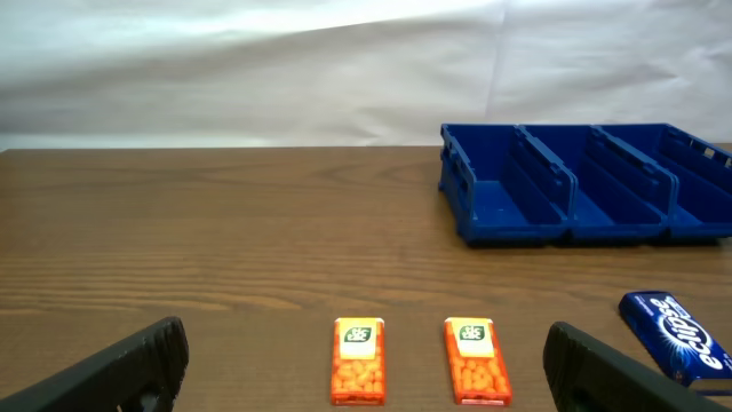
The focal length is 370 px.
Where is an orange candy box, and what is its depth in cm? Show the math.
Pixel: (482, 387)
Endpoints: (450, 366), (502, 358)
Size in pixels = sqrt((502 - 450)**2 + (366 - 358)**2) = 53 px
True size ~ 3.8 cm
Depth = focal length * true size / size in pixels = 370 * 3.8 / 53 = 26.5 cm
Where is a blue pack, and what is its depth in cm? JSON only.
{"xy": [694, 362], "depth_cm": 25.0}
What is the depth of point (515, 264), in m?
0.367
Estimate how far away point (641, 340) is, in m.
0.290
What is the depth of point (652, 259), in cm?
37.4
